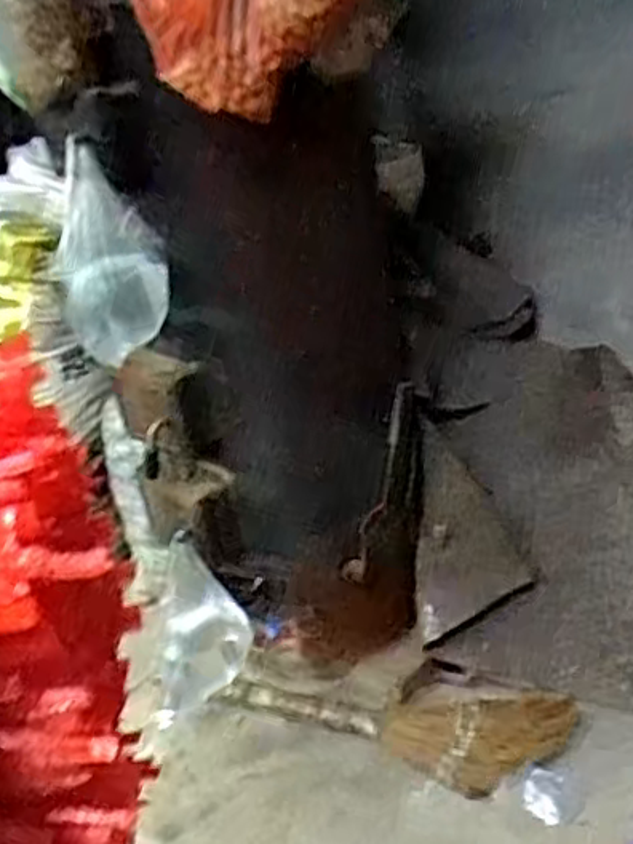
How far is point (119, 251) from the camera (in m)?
1.075
